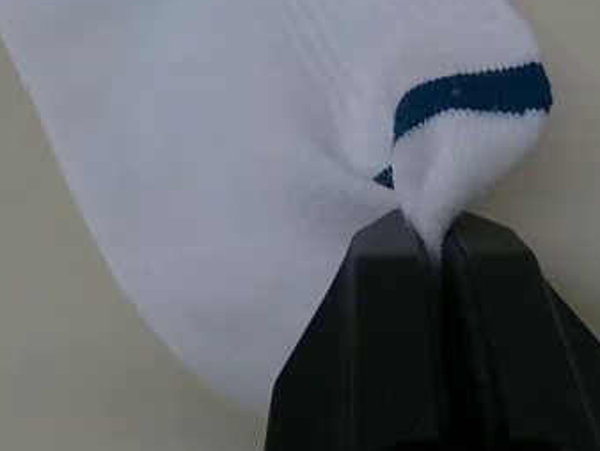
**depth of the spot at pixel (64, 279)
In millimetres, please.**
Approximately 115 mm.

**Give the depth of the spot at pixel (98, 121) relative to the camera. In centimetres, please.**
The camera is 12.1 cm from the spot at pixel (98, 121).

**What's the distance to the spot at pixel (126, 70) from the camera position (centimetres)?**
Estimated at 12.2 cm.

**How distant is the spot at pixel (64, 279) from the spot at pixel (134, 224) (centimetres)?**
They're about 1.4 cm apart.

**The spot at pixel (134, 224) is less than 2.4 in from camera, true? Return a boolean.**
False

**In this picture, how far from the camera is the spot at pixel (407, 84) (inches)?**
Around 3.9 in.

